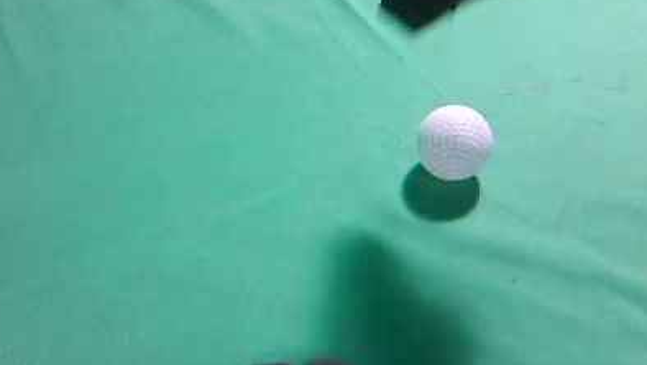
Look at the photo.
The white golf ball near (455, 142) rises 1.5 inches from the table.
